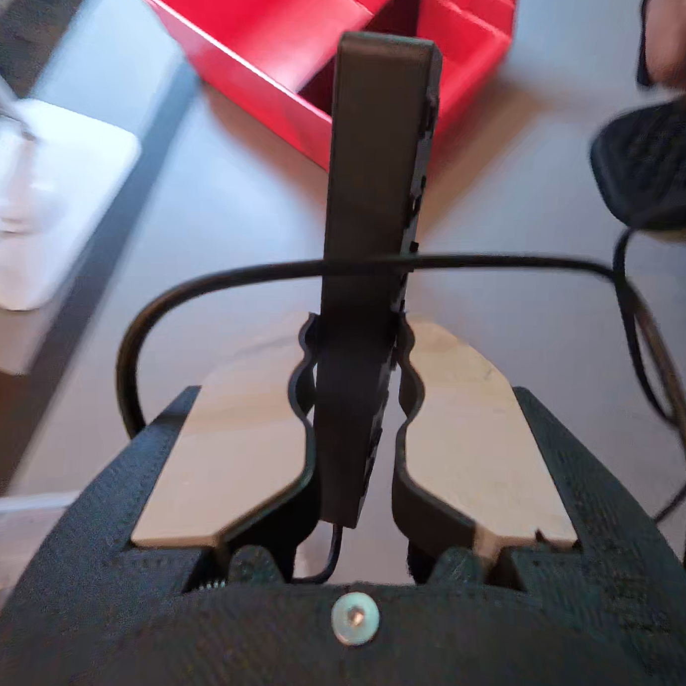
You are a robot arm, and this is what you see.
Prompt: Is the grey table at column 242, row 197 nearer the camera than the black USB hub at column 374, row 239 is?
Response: No

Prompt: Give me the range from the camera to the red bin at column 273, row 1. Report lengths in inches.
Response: 19 inches or so.

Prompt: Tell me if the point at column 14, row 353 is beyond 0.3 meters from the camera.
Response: Yes

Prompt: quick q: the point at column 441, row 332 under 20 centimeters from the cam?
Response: Yes

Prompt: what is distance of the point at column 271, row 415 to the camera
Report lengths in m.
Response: It's 0.09 meters away.

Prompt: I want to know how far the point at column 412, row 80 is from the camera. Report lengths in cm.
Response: Roughly 9 centimeters from the viewpoint.

